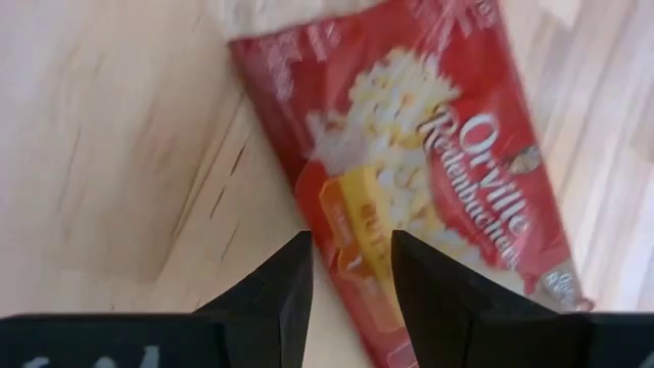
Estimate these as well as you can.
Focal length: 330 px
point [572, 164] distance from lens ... 17.1 cm
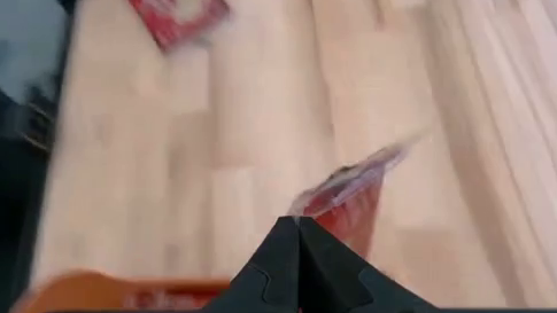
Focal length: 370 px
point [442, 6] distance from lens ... 45.9 cm
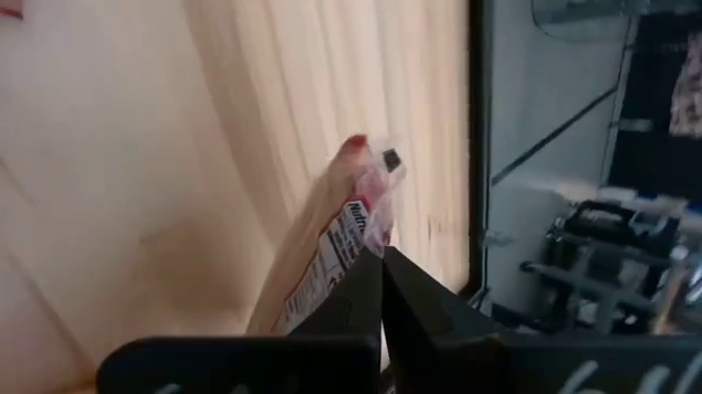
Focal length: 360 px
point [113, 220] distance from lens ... 19.6 cm
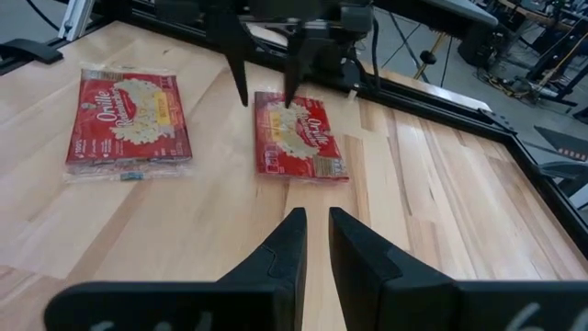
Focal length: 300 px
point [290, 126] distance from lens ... 38.7 cm
